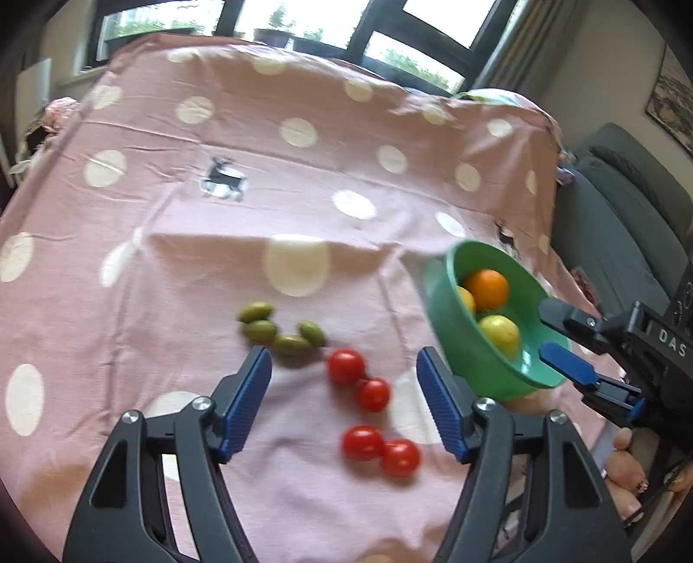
measured depth of the surface at (311, 300) (mm) = 257
camera depth of the surface at (321, 286) (mm) = 267
measured distance the surface at (428, 182) to the surface at (311, 300) (mm) = 414
